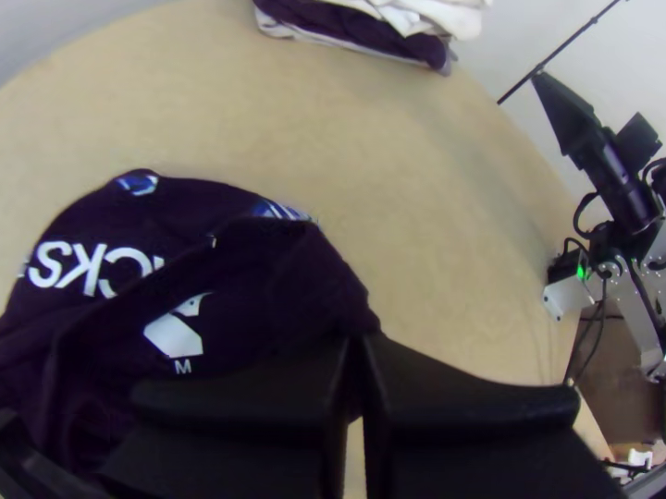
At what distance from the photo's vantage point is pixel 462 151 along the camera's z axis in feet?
1.297

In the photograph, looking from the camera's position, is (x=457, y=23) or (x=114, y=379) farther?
(x=457, y=23)

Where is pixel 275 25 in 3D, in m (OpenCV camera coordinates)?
(-0.078, -0.282, 0.325)

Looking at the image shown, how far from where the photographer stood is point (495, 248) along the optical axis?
35.1cm

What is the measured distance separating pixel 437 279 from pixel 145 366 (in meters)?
0.261

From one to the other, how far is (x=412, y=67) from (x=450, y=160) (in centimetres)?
18.5

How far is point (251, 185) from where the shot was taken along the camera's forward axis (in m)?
0.262

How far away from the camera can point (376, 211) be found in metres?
0.301

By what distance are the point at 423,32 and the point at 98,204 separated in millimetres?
444

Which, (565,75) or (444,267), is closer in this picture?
(444,267)

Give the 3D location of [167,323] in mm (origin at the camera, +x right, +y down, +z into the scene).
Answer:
(-110, 48, 187)

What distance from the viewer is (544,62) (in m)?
0.846

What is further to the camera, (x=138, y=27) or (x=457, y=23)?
(x=457, y=23)

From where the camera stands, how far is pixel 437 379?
56mm

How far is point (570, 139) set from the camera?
0.224m

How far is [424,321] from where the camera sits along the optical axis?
27.7 centimetres

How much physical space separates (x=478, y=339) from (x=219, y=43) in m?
0.448

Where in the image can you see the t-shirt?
(275, 278)
